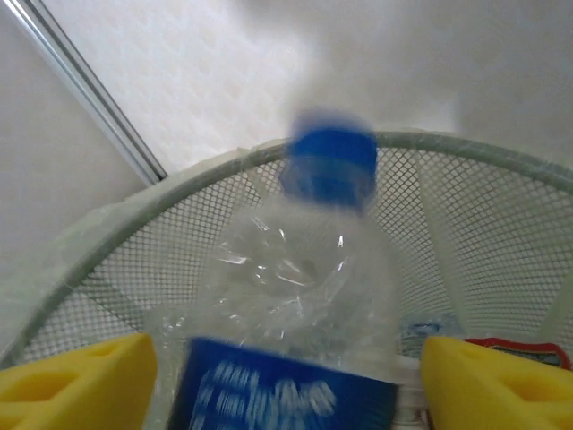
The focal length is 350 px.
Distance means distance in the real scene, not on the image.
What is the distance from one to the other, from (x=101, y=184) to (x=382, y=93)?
555mm

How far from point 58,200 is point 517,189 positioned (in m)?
0.678

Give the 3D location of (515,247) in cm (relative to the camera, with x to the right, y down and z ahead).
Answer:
(10.1, 1.3, 15.4)

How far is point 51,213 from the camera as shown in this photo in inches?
23.70

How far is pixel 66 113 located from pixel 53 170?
0.330 ft

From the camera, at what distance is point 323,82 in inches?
14.96

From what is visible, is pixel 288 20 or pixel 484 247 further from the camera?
pixel 288 20

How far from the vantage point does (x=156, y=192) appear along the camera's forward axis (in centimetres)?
18.7

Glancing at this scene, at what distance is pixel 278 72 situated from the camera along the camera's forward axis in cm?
39.7

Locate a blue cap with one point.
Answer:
(333, 165)

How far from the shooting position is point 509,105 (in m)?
0.307

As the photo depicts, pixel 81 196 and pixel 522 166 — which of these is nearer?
pixel 522 166

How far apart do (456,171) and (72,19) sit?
577mm

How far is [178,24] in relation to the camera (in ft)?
1.349

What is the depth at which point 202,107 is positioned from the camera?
20.34 inches

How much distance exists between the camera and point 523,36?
0.864 feet

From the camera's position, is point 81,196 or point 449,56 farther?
point 81,196

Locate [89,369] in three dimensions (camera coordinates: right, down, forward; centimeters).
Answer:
(-4.0, 3.1, 7.0)
